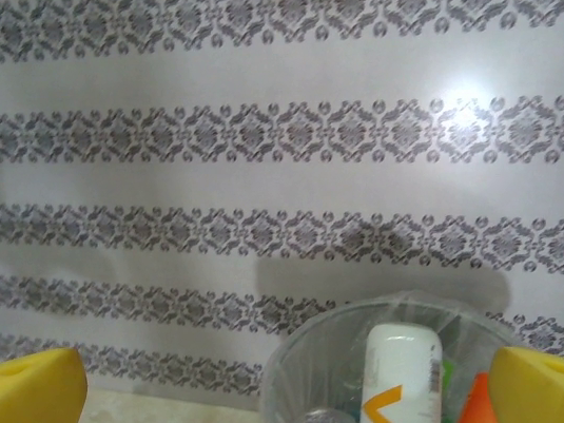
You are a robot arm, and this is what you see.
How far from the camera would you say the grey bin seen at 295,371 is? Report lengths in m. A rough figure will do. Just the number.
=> 0.43
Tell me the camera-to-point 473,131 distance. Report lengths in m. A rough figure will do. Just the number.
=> 0.44
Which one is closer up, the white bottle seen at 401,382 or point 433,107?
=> white bottle seen at 401,382
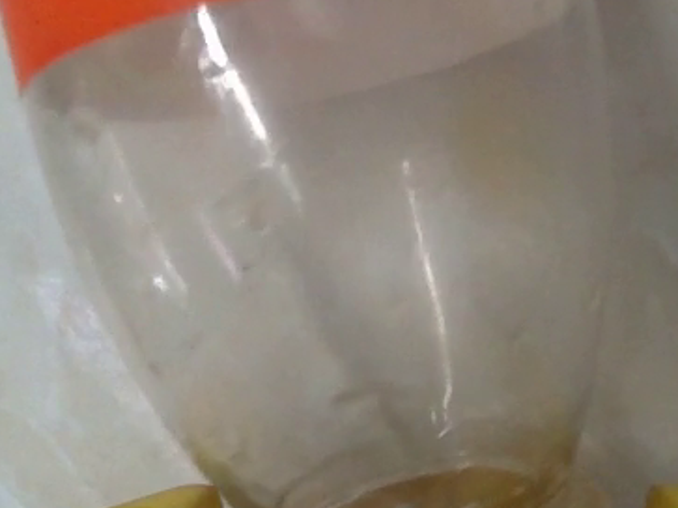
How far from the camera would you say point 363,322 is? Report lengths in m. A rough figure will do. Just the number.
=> 0.07
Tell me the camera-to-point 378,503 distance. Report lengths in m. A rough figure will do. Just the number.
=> 0.08
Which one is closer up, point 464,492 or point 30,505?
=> point 464,492
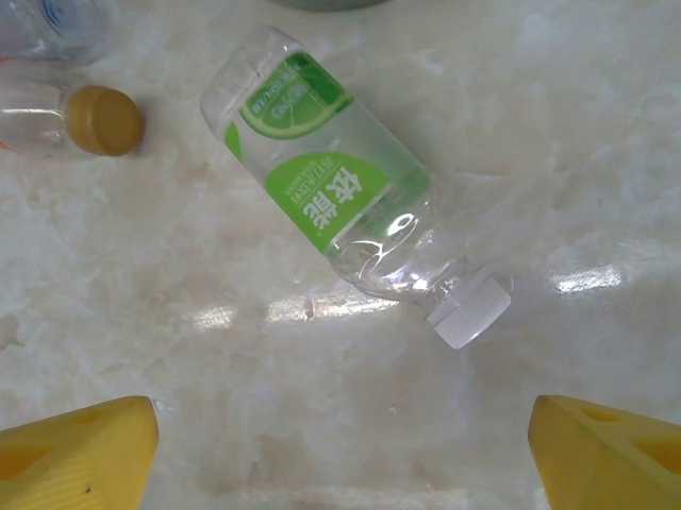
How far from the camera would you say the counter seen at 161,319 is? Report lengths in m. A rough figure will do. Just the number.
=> 0.27
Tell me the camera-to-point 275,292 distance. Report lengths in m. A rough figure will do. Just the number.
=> 0.24
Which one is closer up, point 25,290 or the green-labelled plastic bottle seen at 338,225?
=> green-labelled plastic bottle seen at 338,225
